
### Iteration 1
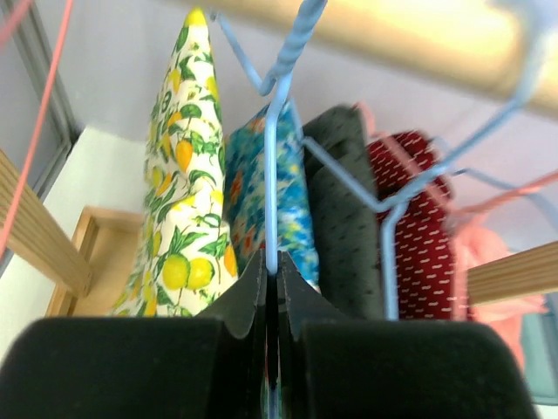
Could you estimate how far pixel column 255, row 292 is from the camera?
Pixel column 255, row 292 sits about 3.7 inches away.
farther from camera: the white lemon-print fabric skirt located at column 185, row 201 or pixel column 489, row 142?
Pixel column 489, row 142 sits farther back.

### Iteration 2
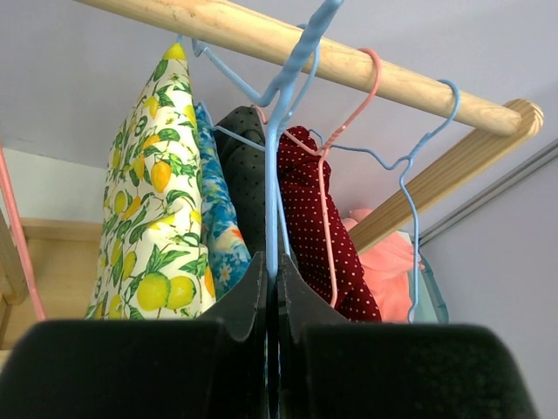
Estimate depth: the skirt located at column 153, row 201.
10.1 inches or so.

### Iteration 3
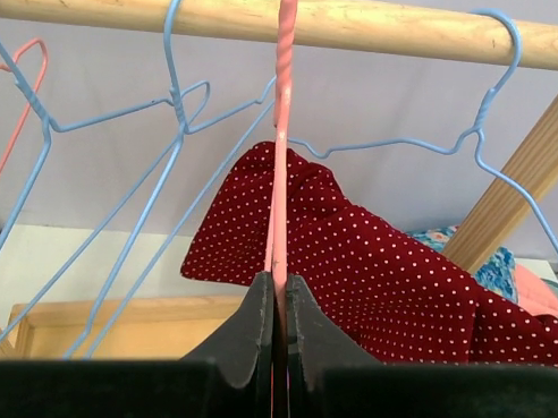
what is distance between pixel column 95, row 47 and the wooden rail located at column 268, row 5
About 15.9 inches apart.
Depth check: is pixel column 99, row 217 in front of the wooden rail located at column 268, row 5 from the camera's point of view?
Nope.
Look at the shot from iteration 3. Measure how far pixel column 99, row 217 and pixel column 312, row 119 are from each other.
approx 16.4 inches
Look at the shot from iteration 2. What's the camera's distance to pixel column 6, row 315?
About 20.9 inches from the camera.
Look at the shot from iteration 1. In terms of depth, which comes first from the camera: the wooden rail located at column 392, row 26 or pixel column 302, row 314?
Closer: pixel column 302, row 314
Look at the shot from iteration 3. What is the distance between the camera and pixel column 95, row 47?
Pixel column 95, row 47 sits about 21.7 inches away.
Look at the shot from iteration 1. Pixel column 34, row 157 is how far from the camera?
Roughly 23.7 inches.
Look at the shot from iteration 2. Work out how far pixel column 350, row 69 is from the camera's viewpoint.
Around 10.3 inches.
